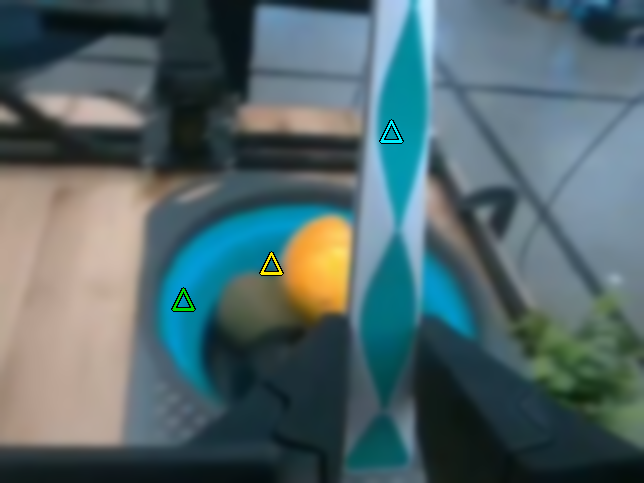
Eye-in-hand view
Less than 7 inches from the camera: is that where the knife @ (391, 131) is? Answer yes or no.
Yes.
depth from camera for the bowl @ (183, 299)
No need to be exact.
13 inches.
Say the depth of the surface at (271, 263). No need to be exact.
15 inches.
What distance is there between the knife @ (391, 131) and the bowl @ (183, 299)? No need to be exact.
10 inches.
